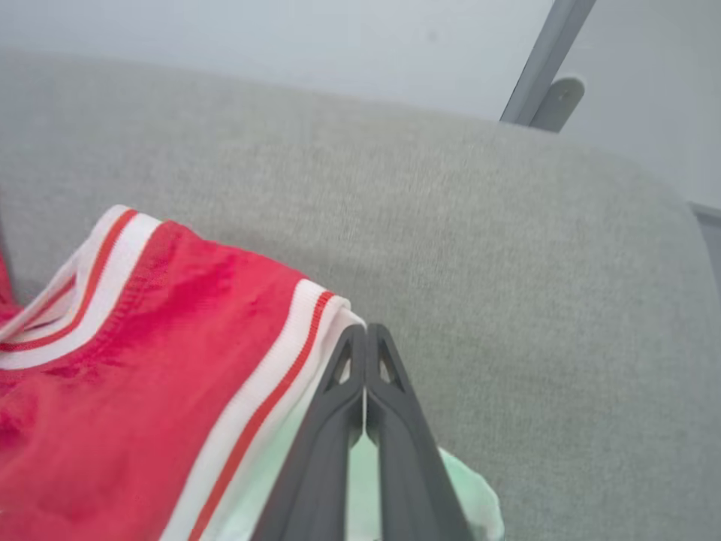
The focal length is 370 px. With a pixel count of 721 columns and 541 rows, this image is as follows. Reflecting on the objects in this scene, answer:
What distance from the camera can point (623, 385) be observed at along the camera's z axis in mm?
224

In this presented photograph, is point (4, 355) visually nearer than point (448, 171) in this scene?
Yes

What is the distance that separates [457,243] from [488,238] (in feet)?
0.08

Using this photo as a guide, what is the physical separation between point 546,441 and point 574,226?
15.0 cm

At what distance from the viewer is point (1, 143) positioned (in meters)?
0.24

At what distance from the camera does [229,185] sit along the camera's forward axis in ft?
0.80

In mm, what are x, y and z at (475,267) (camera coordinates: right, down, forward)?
(75, -2, 242)

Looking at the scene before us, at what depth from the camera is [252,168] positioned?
25.3cm

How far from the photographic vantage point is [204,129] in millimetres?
264

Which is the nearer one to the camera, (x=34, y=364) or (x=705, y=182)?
(x=34, y=364)

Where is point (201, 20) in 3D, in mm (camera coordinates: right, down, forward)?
(-168, -264, 381)

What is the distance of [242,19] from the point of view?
376 millimetres

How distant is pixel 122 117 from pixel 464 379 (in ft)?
0.96

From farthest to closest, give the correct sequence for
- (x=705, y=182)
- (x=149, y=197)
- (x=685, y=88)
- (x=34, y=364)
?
(x=705, y=182), (x=685, y=88), (x=149, y=197), (x=34, y=364)

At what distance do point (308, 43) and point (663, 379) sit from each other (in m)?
0.43

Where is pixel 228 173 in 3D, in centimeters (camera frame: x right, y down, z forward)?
(-8.9, -6.5, 24.9)

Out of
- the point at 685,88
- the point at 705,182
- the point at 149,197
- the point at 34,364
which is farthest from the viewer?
the point at 705,182

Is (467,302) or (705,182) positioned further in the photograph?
(705,182)

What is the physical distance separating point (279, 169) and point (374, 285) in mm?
106

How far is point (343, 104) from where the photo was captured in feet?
0.95

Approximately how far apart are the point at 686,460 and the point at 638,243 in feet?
0.47

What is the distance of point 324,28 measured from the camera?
1.235ft

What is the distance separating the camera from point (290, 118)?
0.911 feet
